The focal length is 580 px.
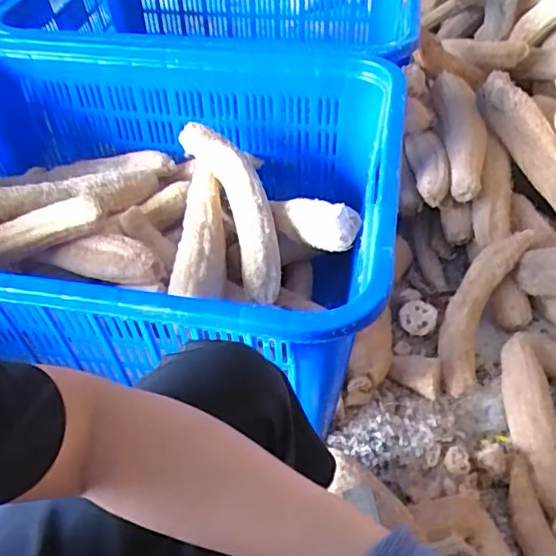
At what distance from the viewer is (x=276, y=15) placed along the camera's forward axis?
4.939ft

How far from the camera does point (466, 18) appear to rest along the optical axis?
157.4 centimetres

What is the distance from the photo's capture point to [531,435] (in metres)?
0.858

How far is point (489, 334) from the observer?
1.065m

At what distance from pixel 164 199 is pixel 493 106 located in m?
0.634

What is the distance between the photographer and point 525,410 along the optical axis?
88.5 centimetres

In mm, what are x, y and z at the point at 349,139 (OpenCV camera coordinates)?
(129, -249, 1033)

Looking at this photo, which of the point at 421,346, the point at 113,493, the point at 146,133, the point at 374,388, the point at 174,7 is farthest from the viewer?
the point at 174,7

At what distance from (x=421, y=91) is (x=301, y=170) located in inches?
12.75

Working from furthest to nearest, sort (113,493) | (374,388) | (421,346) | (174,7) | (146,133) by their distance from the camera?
(174,7)
(146,133)
(421,346)
(374,388)
(113,493)

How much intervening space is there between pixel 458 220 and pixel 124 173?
0.628 meters

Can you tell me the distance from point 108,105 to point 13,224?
0.341 metres

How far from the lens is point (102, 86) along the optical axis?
1.064m

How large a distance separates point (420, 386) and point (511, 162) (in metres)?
0.485

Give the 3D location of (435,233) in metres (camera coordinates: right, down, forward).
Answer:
(0.314, -0.088, 1.145)

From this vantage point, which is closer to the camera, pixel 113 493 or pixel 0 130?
pixel 113 493

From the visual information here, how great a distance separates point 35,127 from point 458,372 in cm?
92.0

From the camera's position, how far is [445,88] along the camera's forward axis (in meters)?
1.200

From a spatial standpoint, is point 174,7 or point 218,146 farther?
point 174,7

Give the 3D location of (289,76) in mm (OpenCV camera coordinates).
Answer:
(19, -339, 970)

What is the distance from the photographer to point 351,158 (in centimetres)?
106.5

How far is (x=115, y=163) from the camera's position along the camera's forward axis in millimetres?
1062
